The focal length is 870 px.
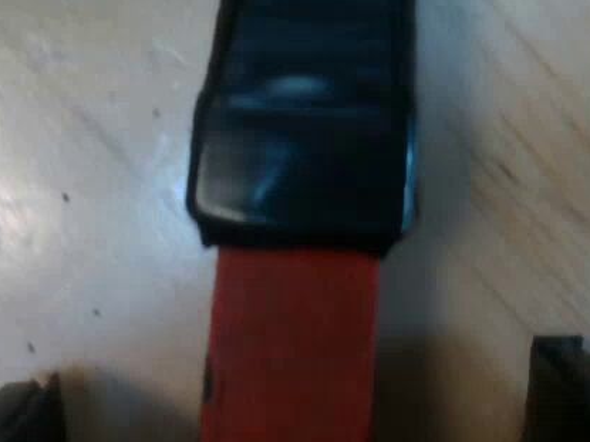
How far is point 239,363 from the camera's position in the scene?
89mm

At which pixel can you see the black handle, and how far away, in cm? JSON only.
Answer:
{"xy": [316, 51], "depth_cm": 8.8}

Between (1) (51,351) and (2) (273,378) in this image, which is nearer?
(2) (273,378)

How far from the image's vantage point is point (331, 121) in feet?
0.288

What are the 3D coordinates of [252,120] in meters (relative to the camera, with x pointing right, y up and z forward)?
(-0.004, 0.010, 0.088)

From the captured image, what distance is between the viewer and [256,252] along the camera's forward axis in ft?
0.291

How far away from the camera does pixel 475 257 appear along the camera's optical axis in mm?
115

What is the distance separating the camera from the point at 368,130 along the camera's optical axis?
8.8 centimetres

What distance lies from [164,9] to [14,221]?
0.111ft

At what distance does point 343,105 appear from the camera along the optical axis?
0.088m

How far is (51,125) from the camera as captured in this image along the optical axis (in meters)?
0.113

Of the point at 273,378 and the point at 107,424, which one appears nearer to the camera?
the point at 273,378

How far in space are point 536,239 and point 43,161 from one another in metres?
0.065

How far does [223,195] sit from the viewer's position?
0.088 m

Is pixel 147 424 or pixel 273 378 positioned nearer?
pixel 273 378

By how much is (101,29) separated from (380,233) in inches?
1.89

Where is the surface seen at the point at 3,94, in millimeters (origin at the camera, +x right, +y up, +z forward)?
(-38, 16, 112)
